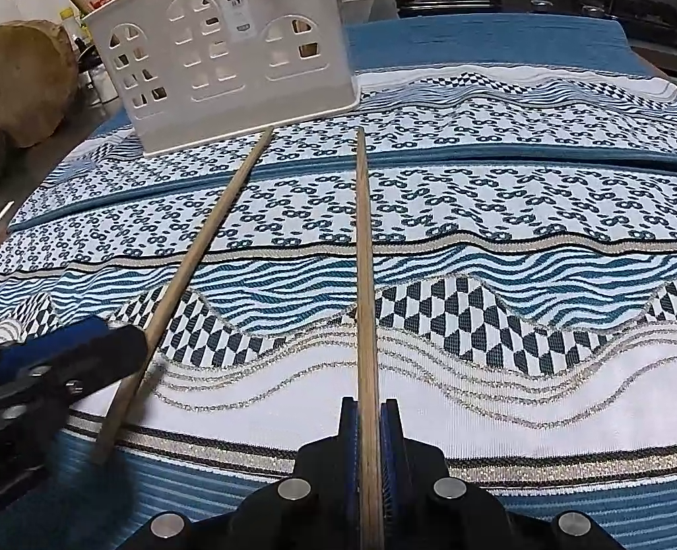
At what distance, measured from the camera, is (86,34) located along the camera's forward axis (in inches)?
27.50

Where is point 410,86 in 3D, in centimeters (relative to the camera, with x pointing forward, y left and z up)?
(30.1, -5.6, 15.4)

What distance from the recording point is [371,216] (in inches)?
7.77

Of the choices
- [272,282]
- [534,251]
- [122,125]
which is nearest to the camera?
[534,251]

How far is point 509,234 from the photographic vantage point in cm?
17.1

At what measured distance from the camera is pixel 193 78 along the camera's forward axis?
0.266 meters

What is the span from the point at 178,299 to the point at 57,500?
4.44 inches

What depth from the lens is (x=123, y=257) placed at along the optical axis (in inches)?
8.76

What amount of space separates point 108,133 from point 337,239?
403 mm

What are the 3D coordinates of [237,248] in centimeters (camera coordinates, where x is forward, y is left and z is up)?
(20.3, 5.1, 1.4)

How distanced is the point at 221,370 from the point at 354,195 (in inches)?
4.47

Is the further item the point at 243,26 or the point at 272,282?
the point at 243,26

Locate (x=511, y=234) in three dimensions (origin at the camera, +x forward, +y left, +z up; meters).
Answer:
(0.170, -0.077, 0.019)

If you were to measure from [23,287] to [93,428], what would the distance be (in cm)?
17.5

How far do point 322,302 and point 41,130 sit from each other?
2.789ft

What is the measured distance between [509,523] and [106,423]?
15.7 cm

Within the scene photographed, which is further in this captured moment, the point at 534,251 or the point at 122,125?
the point at 122,125

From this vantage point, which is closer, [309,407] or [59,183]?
[309,407]

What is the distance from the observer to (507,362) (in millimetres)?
130

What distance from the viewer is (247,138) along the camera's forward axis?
0.293m

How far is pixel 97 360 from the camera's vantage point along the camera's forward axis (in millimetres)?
120

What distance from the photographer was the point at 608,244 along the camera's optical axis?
0.506ft

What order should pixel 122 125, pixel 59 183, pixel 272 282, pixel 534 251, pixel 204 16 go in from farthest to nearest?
pixel 122 125 → pixel 59 183 → pixel 204 16 → pixel 272 282 → pixel 534 251
